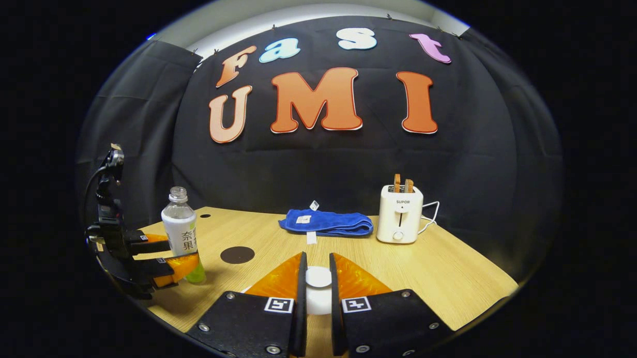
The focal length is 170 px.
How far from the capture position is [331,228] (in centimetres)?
47.7

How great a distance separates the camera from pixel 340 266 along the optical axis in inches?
4.71

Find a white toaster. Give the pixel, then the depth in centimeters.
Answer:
(399, 213), 35.9 centimeters

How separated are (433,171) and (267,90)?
0.74m

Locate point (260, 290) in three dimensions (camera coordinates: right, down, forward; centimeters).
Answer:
(-3.8, 8.3, 8.0)

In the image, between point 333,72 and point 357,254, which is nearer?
point 357,254

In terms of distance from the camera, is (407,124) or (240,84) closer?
(407,124)

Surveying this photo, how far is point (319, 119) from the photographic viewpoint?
1.838ft

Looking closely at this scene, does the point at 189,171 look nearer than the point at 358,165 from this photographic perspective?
No

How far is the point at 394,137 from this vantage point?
509 mm

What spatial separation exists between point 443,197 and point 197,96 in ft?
4.70

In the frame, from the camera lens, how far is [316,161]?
1.955 feet

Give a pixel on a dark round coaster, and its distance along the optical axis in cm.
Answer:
(237, 254), 34.4 cm

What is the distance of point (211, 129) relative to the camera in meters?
0.67

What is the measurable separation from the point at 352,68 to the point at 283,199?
66.0 centimetres

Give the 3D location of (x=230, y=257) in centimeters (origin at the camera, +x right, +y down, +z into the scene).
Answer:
(-22.1, 22.2, 32.9)

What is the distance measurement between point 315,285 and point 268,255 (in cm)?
31.2

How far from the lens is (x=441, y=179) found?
0.48 metres

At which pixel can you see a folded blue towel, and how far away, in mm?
(327,223), 505 mm

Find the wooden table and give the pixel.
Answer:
(449, 270)

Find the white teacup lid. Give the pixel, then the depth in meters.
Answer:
(318, 278), 0.106 meters

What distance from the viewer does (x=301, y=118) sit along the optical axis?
1.879ft
